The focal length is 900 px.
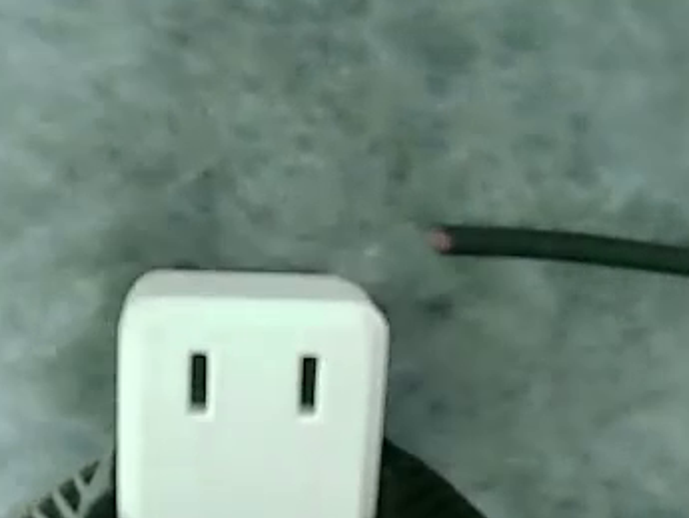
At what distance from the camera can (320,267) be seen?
4.46 inches

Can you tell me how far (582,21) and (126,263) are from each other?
6.1 cm

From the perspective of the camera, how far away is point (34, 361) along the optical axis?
0.365ft

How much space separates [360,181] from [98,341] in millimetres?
38

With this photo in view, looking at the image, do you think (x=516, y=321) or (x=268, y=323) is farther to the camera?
(x=516, y=321)

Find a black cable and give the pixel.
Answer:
(664, 261)

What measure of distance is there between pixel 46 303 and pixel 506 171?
5.9cm

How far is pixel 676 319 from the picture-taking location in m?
0.12

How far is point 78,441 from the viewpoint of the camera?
115 millimetres

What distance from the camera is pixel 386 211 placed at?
0.11m

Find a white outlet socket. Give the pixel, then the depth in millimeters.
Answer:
(248,469), 100 millimeters

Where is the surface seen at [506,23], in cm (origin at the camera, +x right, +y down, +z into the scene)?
(1.8, -2.7, 10.9)

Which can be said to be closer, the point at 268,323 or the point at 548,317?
the point at 268,323

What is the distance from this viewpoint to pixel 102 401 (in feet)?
0.37

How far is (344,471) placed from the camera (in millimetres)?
101

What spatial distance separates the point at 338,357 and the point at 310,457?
1.2cm

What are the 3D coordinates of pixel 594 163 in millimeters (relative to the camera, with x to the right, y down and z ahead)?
(30, -11, 115)

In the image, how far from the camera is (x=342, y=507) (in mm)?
102
